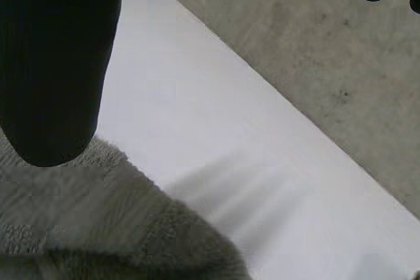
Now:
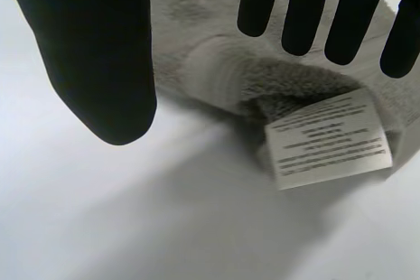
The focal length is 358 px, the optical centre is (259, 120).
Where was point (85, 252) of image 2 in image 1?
out of view
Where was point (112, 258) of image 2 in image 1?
out of view
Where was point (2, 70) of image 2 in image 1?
out of view
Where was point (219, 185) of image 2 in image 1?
out of view
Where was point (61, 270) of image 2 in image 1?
out of view
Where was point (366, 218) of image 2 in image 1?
out of view
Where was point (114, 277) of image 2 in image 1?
out of view
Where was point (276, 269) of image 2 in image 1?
out of view
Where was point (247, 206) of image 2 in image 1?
out of view
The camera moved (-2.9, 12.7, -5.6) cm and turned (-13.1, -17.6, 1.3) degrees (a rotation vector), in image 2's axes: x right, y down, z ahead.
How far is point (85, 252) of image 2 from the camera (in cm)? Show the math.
Same point in image 1: out of view, so can't triangulate
Estimated depth ≈ 15.0 cm
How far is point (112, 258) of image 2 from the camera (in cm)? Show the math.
Same point in image 1: out of view, so can't triangulate
Estimated depth ≈ 15.2 cm
